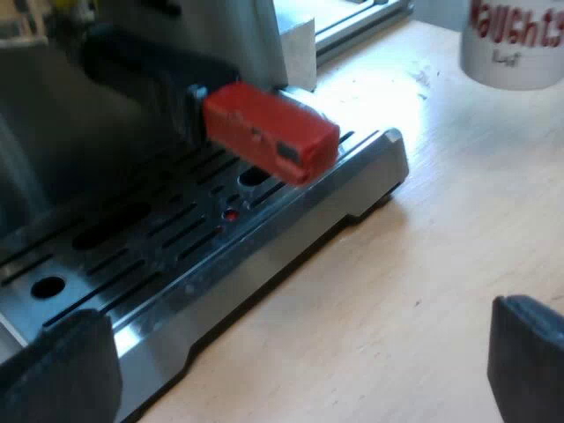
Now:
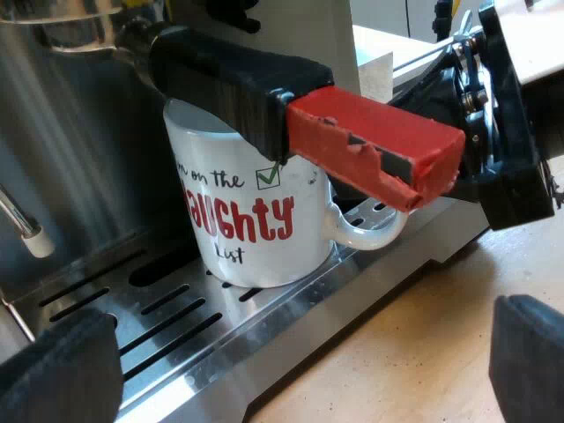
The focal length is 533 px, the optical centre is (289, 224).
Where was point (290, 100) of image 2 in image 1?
[204, 96]
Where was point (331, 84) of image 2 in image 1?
[239, 79]
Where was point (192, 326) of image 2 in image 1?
[135, 283]
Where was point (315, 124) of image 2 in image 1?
[225, 117]
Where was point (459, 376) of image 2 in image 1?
[372, 311]
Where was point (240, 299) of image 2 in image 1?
[178, 257]
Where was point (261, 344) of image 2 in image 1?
[199, 294]
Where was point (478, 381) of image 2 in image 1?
[387, 314]
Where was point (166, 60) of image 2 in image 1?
[95, 53]
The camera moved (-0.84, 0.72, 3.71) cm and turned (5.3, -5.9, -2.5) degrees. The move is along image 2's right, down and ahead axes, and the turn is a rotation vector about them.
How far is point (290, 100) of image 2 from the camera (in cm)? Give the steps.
Same point in image 1: (204, 96)
Lens distortion: small
Without the rotation = (204, 96) rotated by (-5.3, 5.9, 2.5) degrees = (265, 146)
Shift in y = 146 - 100 = 46 px
Pixels from centre = 146 - 224 = -78 px
Depth = (focal length * move down - pixels from centre * move ahead) / shift = (533 * 0.72 - (-78) * 3.71) / 46 = (383.76 - (-289.38)) / 46 = 673.14 / 46 = 14.6 cm
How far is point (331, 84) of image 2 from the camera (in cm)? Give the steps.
Same point in image 1: (239, 79)
Lens distortion: small
Without the rotation = (239, 79) rotated by (-5.3, 5.9, 2.5) degrees = (300, 130)
Shift in y = 130 - 84 = 46 px
Pixels from centre = 130 - 224 = -94 px
Depth = (focal length * move down - pixels from centre * move ahead) / shift = (533 * 0.72 - (-94) * 3.71) / 46 = (383.76 - (-348.74)) / 46 = 732.5 / 46 = 15.9 cm
